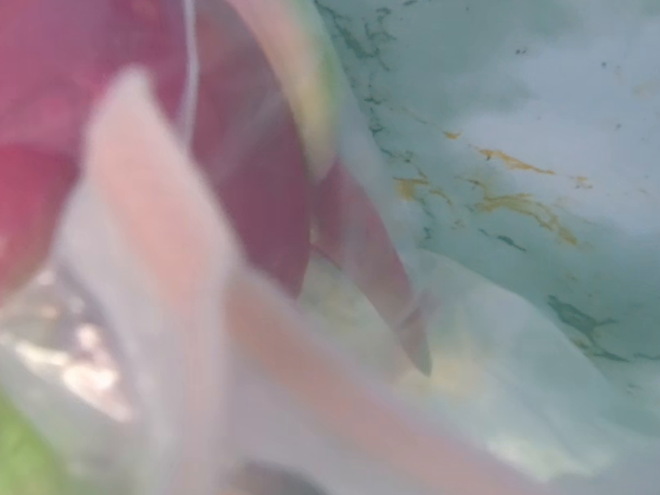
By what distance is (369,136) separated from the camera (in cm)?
16.2

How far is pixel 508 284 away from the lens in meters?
0.154

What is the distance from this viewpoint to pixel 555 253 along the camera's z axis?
149mm

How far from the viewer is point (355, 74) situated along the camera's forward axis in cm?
15.8

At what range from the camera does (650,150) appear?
141 millimetres

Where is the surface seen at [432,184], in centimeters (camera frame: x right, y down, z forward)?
(2.7, -1.7, 15.6)

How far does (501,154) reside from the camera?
0.493ft

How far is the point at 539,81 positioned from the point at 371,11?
0.157ft

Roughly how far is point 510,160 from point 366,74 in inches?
1.76

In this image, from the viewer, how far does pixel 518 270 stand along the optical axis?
15.2 centimetres

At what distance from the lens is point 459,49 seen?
15.0 centimetres

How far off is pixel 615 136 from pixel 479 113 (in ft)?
0.105

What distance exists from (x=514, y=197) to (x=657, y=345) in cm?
4.7

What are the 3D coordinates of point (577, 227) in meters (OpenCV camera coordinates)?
(0.062, -0.005, 0.148)
